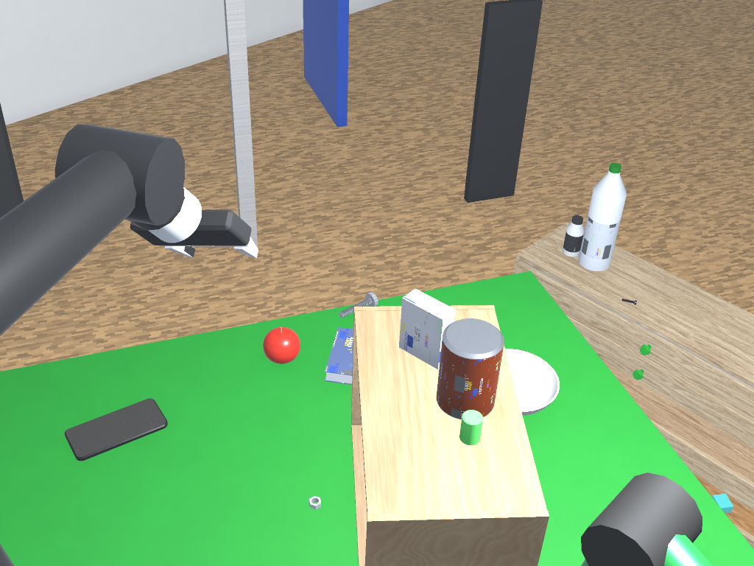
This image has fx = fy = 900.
Depth to the phone near x=115, y=429, please. Use meters. A rough figure will do. Just the number.
=> 1.4
Seen from the camera, which is farther off, the cylinder near x=470, y=427 or the bolt near x=368, y=301?
=> bolt
If you stretched a string from the bolt near x=368, y=301 straight to the cylinder near x=470, y=427, how long would it be in meters? A rough figure will do. Just the number.
=> 0.6
I need to know which is nearer the camera, the can near x=469, y=367 or pixel x=753, y=309.
=> can near x=469, y=367
Camera distance of pixel x=583, y=558 in meters? A rough figure will do. Just the number.
=> 1.2
What's the depth to pixel x=230, y=105 in meters? A rough figure will do. Just the number.
=> 4.2
Distance, the phone near x=115, y=429 to the can near x=469, y=367 in meters? A rough figure will do. Just the number.
=> 0.6
How much distance separates the camera from pixel x=149, y=418 in meters? A rough figure will do. Just the number.
=> 1.4
